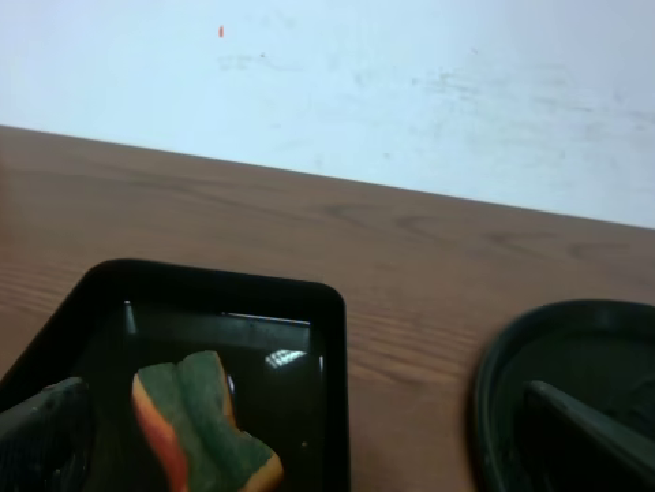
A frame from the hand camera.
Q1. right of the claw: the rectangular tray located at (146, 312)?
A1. No

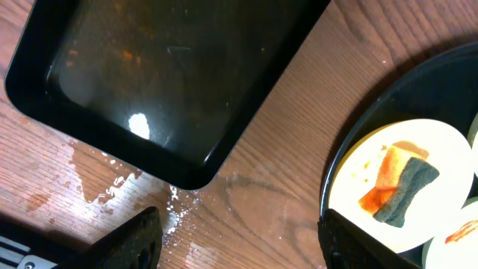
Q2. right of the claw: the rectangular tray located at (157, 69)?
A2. No

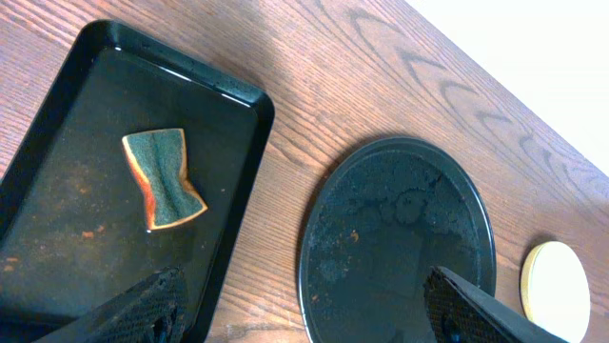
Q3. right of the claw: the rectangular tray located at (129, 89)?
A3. No

